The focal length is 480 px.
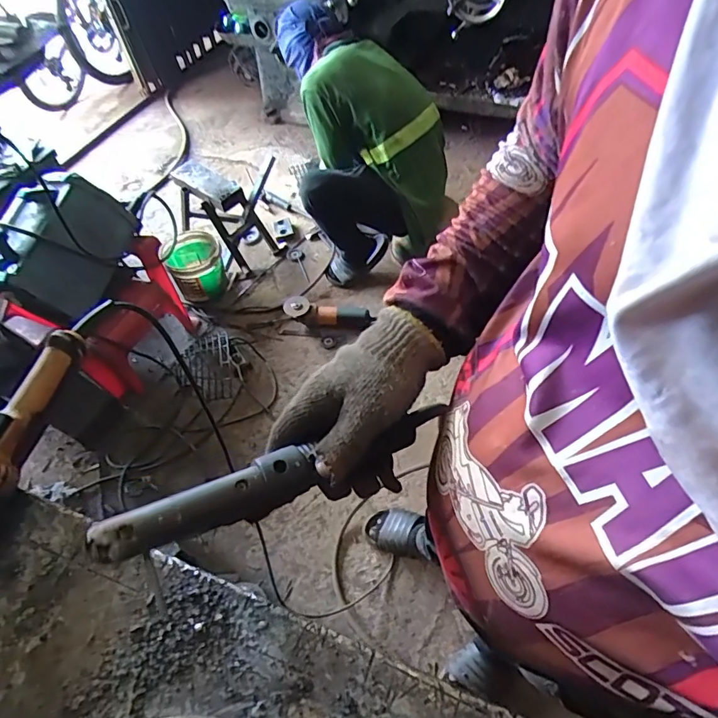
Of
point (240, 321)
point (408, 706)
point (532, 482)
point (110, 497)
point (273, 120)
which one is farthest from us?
point (273, 120)

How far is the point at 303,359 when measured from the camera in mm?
1553

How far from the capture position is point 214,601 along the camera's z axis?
354mm

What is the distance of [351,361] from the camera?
35.1 centimetres

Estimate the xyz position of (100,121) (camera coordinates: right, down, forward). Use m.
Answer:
(-1.210, -1.113, 2.265)

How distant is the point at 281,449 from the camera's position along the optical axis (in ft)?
1.142

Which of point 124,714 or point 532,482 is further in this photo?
point 124,714

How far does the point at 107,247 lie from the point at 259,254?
0.561m

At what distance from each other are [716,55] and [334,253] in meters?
1.637

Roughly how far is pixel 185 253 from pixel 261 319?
340 millimetres

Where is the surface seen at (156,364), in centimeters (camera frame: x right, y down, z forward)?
(-63.4, 1.9, 151.6)

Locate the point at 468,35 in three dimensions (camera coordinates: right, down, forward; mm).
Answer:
(433, -1284, 1923)

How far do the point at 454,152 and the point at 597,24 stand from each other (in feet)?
6.338

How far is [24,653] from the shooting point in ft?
1.154

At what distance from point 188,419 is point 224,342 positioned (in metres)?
0.256

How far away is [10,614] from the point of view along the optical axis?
0.367m

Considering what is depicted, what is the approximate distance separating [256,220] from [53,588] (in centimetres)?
147.1

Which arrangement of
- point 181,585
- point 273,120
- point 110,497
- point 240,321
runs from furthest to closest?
point 273,120
point 240,321
point 110,497
point 181,585

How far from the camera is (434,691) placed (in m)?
0.310

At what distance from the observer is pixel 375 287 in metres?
1.698

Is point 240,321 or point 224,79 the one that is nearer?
point 240,321

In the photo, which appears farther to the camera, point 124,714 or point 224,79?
point 224,79

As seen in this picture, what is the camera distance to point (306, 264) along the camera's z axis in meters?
1.774
